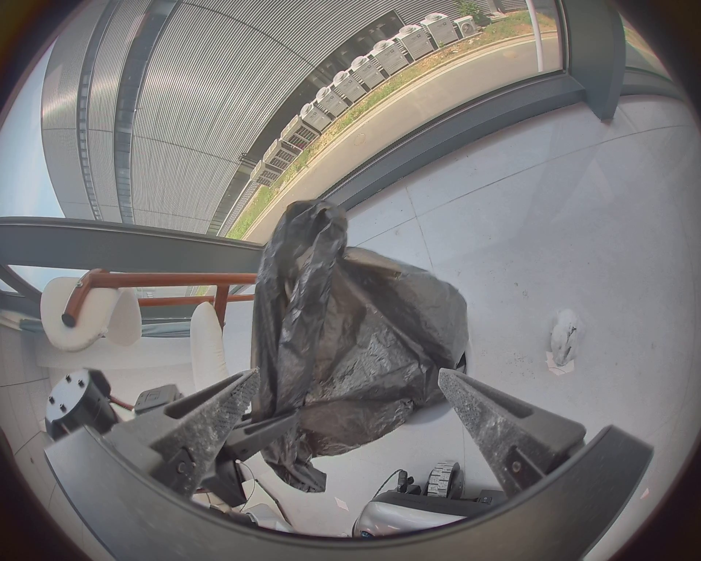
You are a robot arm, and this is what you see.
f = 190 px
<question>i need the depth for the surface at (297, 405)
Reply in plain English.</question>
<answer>Around 6.1 inches.</answer>
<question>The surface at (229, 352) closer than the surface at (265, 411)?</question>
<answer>No.</answer>
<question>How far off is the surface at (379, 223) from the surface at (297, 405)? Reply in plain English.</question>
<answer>Close to 20.8 inches.</answer>
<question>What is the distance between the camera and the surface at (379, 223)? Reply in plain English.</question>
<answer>22.4 inches from the camera.</answer>
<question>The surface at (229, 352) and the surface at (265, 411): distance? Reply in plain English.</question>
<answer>Approximately 69.0 inches.</answer>
